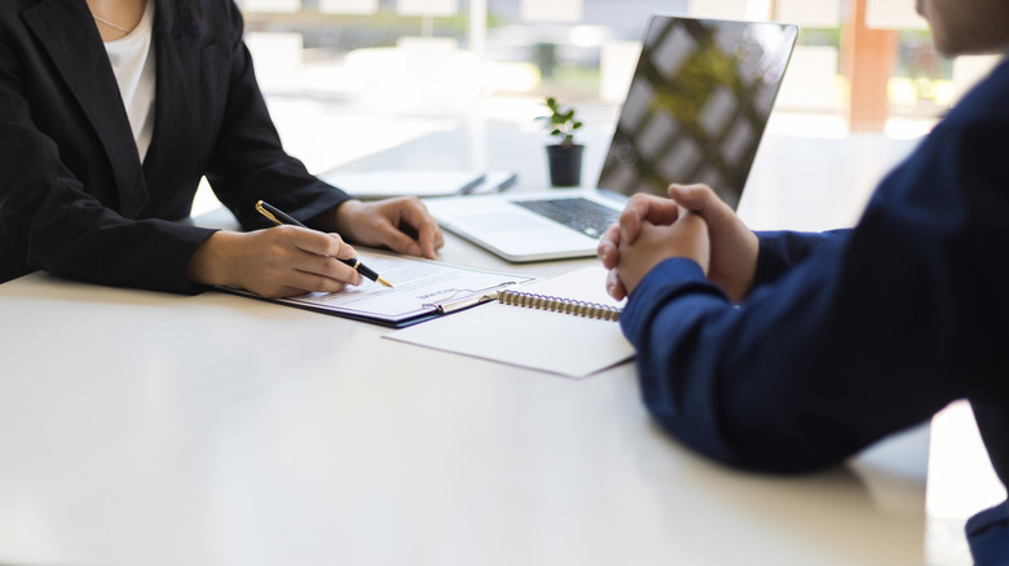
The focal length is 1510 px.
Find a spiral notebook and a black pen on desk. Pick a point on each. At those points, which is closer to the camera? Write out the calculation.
Spiral notebook: at (537, 326), depth ≈ 124.5 cm
Black pen on desk: at (286, 219), depth ≈ 142.2 cm
Compare the depths: 124.5 < 142.2
Closer to the camera: spiral notebook
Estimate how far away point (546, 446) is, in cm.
103.7
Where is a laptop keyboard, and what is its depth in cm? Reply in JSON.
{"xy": [575, 213], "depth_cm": 166.9}
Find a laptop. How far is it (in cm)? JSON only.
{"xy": [650, 140], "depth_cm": 173.8}
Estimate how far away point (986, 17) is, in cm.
100.8
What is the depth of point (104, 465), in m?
1.012
